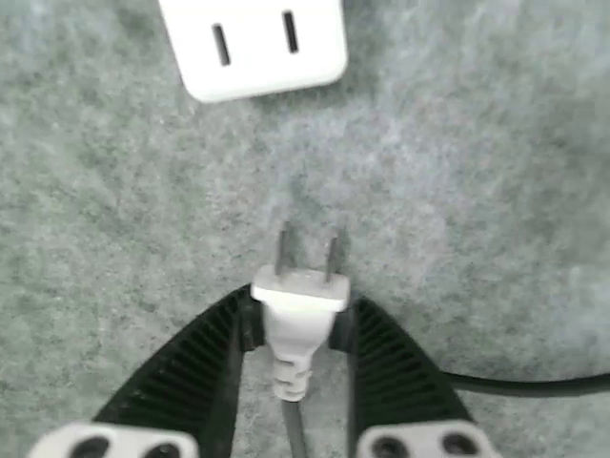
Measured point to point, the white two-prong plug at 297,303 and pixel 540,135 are 6.9 cm apart.
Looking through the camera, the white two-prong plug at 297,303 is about 10.8 cm away.
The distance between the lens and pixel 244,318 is 11.2 cm.
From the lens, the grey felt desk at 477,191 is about 10.3 cm away.
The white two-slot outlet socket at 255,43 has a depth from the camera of 7.3 cm.
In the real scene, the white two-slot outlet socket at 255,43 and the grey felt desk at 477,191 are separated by 6.1 cm, point to point.
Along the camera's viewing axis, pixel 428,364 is 9.2 cm out.
